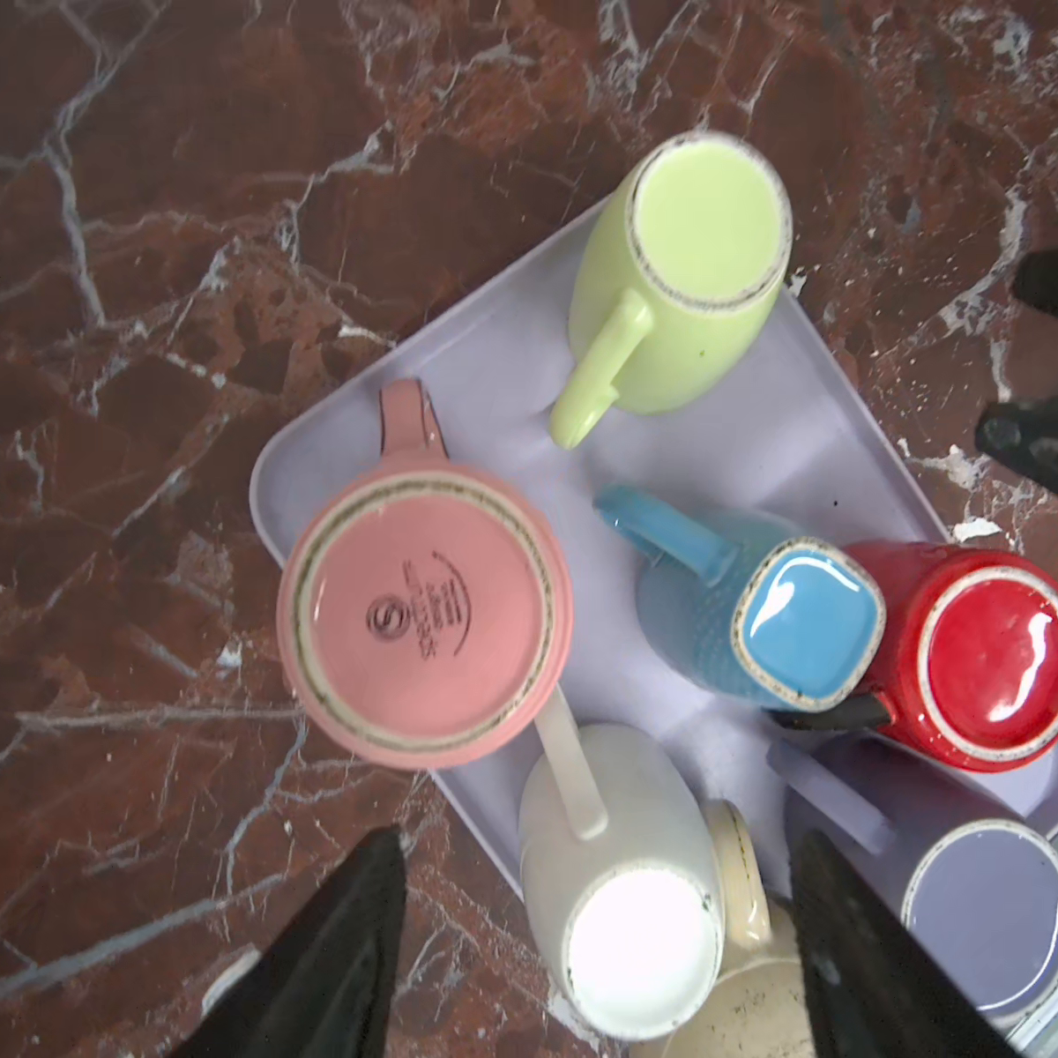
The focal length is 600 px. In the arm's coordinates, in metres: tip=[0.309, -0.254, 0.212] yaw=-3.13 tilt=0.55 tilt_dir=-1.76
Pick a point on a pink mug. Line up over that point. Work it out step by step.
Pink mug: pixel (422, 614)
Where the gripper would land: (550, 668)
Gap right in the image: about -0.042 m
Gap up in the image: about 0.032 m
Image right, in the arm's axes = (cos(yaw), sin(yaw)) = (cos(-3.13), sin(-3.13)) = (-1.000, -0.012)
Image up, in the arm's axes = (-sin(yaw), cos(yaw)) = (0.012, -1.000)
Move = gap right * image right + gap up * image up = -0.042 * (-1.000, -0.012) + 0.032 * (0.012, -1.000) = (0.042, -0.031) m
Goal = tip + move = (0.309, -0.254) + (0.042, -0.031) = (0.351, -0.285) m
Length of the move = sqrt(0.042^2 + (-0.031)^2) = 0.052 m
Already lined up (within 0.02 m)? 0.052 >= 0.02, so no
